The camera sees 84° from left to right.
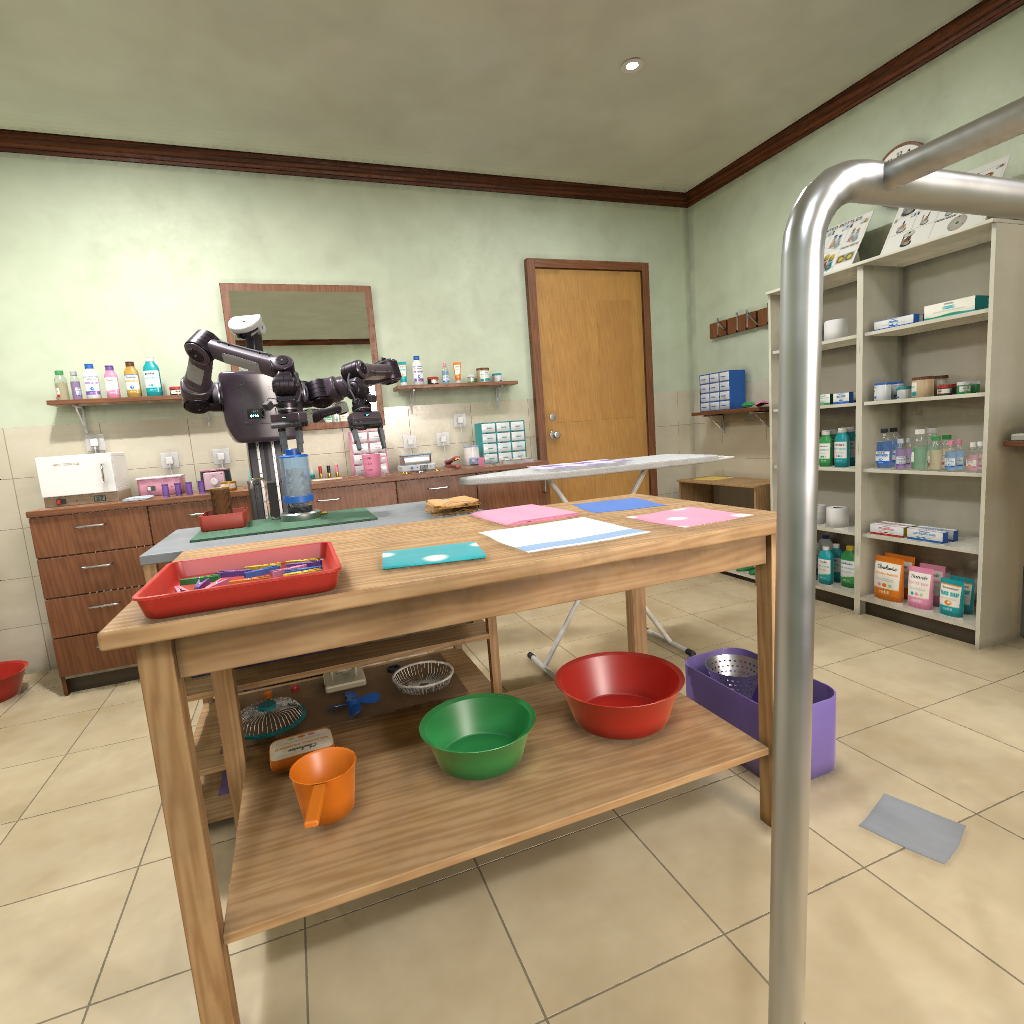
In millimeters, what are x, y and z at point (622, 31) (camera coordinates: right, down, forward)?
(444, -1932, 2282)

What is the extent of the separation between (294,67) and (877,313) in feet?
9.19

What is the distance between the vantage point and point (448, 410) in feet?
11.74

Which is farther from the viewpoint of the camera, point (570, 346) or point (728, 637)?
point (570, 346)

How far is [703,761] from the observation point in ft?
4.52

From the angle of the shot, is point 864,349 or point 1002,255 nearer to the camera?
point 1002,255

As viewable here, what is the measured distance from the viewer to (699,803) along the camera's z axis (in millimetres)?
1555

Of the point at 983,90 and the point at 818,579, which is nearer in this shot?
the point at 983,90

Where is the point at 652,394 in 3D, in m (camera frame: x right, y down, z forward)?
(1.003, -0.839, 4.053)

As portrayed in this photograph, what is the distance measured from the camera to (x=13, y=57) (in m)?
2.17

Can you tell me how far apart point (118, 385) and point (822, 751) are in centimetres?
337.3

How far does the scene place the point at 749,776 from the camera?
1.66 meters

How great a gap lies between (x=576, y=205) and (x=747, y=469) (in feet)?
6.86

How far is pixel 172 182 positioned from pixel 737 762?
3611 millimetres

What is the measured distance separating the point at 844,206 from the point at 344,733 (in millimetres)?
3423

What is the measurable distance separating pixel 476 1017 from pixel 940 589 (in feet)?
8.41

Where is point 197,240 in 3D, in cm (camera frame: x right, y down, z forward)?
(-166.1, -143.4, 299.8)

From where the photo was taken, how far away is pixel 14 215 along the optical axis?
2.72m

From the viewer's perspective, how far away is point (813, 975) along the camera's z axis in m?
1.06

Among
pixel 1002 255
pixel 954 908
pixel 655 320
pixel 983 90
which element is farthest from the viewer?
pixel 655 320

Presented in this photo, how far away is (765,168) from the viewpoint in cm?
339.8

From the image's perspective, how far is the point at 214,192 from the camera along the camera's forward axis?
3.00 metres

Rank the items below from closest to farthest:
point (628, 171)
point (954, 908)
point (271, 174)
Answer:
point (954, 908), point (271, 174), point (628, 171)
